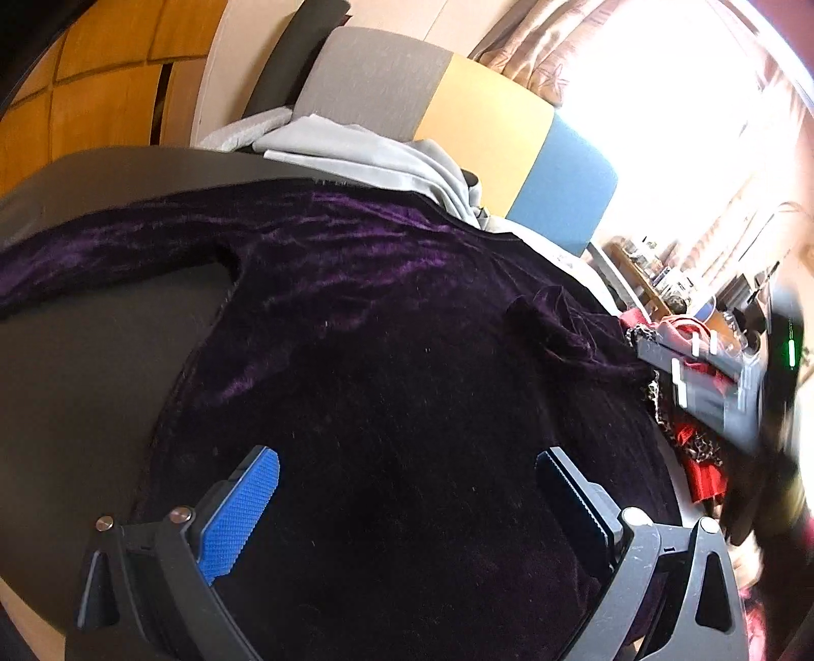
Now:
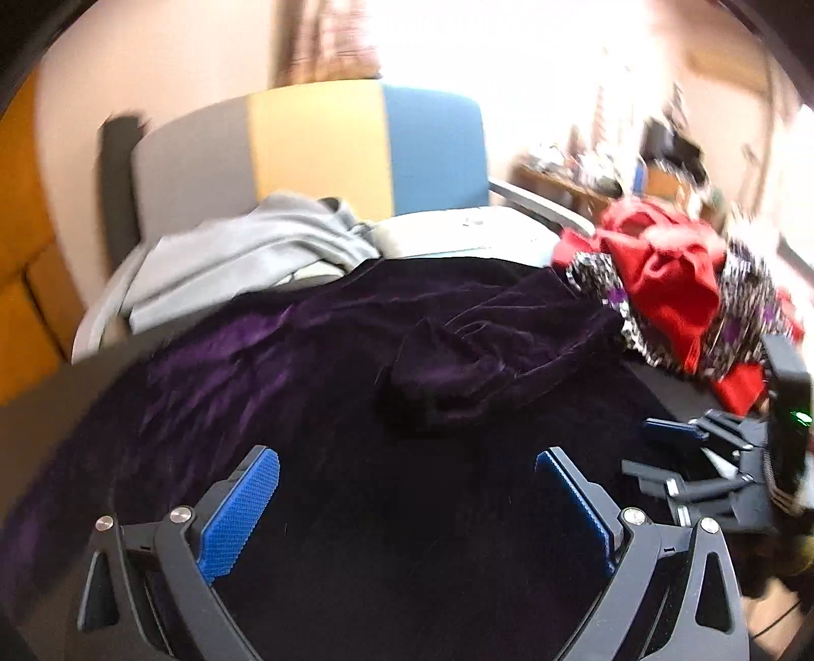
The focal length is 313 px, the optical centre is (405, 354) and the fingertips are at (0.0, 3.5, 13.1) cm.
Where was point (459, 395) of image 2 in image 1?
[566, 341]
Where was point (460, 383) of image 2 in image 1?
[568, 335]
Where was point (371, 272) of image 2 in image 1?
[508, 242]
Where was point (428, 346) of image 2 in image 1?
[549, 304]
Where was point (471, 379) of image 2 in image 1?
[573, 338]
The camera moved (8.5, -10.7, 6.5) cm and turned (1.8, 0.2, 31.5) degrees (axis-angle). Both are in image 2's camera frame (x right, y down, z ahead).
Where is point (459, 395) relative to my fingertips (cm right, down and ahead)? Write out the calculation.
Same point in image 1: (566, 341)
Lens distortion: too large to triangulate
Depth by eye ≈ 20.6 cm
Right of the camera = (x - centre x) * depth / focal length = (459 - 405) * 20.6 / 313 = 3.6 cm
Down from the camera = (y - centre y) * depth / focal length = (395 - 354) * 20.6 / 313 = 2.7 cm
Offset = (right, down, depth) - fingertips = (3.6, 2.7, 20.6) - (0.0, 3.5, 13.1) = (3.6, -0.8, 7.5) cm
Between the fingers? no
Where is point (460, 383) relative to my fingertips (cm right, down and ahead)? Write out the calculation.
Same point in image 1: (568, 335)
Lens distortion: too large to triangulate
Depth by eye ≈ 21.0 cm
Right of the camera = (x - centre x) * depth / focal length = (460 - 405) * 21.0 / 313 = 3.7 cm
Down from the camera = (y - centre y) * depth / focal length = (383 - 354) * 21.0 / 313 = 1.9 cm
Offset = (right, down, depth) - fingertips = (3.7, 1.9, 21.0) - (0.0, 3.5, 13.1) = (3.7, -1.6, 7.9) cm
Between the fingers? no
